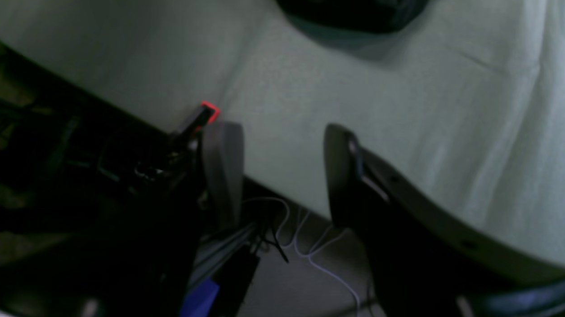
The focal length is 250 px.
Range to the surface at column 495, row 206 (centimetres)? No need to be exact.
20cm
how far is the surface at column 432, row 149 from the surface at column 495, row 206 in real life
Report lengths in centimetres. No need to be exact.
7cm
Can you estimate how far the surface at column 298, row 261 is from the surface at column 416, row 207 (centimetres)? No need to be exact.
89cm
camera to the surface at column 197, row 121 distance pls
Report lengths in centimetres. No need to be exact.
20cm
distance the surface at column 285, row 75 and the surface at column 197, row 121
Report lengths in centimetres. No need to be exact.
9cm
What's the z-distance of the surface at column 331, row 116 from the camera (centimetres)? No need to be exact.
22cm
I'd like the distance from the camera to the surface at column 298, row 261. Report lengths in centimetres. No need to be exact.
89cm
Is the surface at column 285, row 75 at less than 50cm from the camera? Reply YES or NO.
YES
